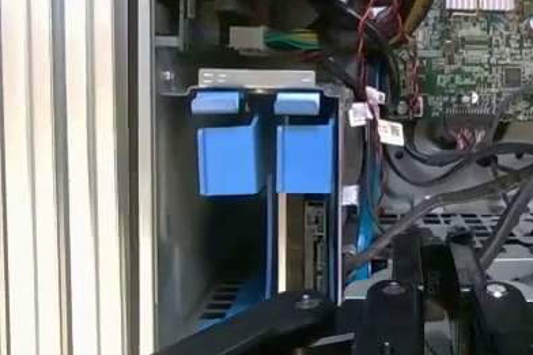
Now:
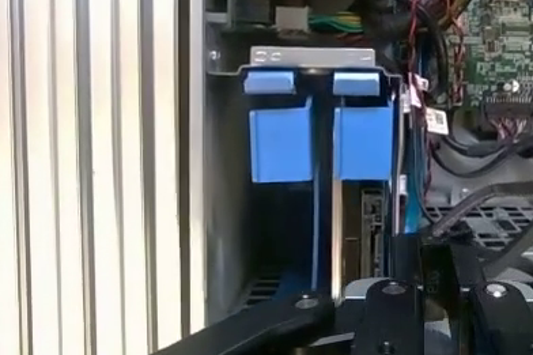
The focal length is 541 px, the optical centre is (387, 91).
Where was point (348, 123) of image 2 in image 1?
[290, 140]
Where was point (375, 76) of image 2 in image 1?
[316, 97]
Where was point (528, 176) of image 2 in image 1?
[485, 184]
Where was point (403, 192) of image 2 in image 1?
[353, 202]
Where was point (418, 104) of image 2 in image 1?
[371, 117]
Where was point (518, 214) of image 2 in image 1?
[477, 220]
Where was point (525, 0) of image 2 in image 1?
[484, 15]
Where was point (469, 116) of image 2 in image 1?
[432, 126]
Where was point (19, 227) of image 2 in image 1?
out of view
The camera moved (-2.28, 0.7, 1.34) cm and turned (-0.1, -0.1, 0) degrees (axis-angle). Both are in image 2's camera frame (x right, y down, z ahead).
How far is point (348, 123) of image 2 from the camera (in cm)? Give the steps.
Same point in image 1: (290, 140)
Lens distortion: small
Corrected for the turn = (290, 140) rotated by (0.1, 0.1, 0) degrees = (291, 139)
Shift in x = 291 - 348 = -57 px
Pixels from centre = 291 - 387 = -96 px
Depth = (focal length * move right - pixels from centre * move ahead) / shift = (541 * (-2.28) - (-96) * 1.34) / (-57) = (-1233.48 - (-128.64)) / (-57) = -1104.84 / (-57) = 19.4 cm
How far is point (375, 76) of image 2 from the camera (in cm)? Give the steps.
Same point in image 1: (316, 97)
Lens distortion: small
Corrected for the turn = (316, 97) rotated by (0.1, 0.1, 0) degrees = (317, 96)
Shift in x = 317 - 375 = -58 px
Pixels from centre = 317 - 387 = -70 px
Depth = (focal length * move right - pixels from centre * move ahead) / shift = (541 * (-2.28) - (-70) * 1.34) / (-58) = (-1233.48 - (-93.8)) / (-58) = -1139.68 / (-58) = 19.6 cm
